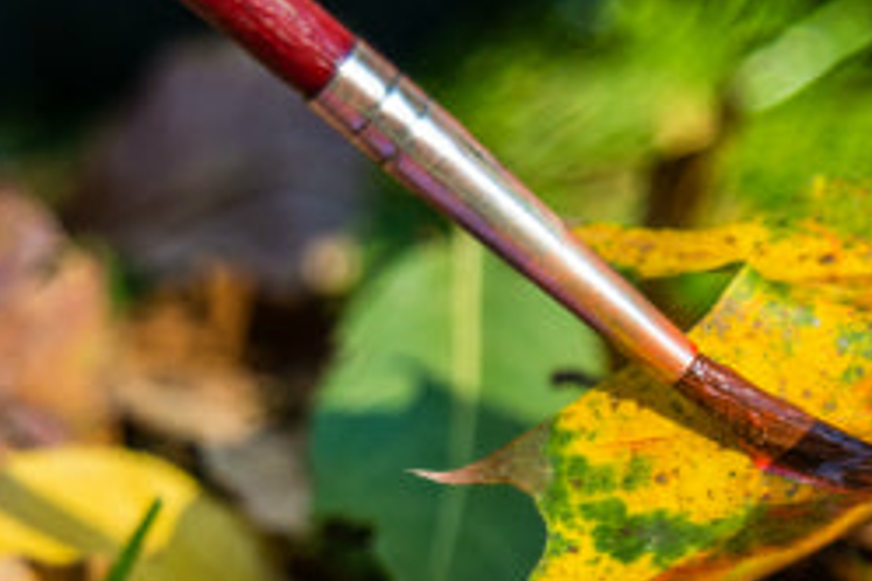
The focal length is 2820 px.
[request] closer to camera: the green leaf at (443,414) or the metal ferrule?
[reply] The metal ferrule.
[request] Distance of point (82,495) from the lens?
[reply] 8.9 inches.
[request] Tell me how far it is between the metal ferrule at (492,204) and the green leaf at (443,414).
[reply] 2.9 inches.
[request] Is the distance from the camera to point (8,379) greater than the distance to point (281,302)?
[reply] Nope.
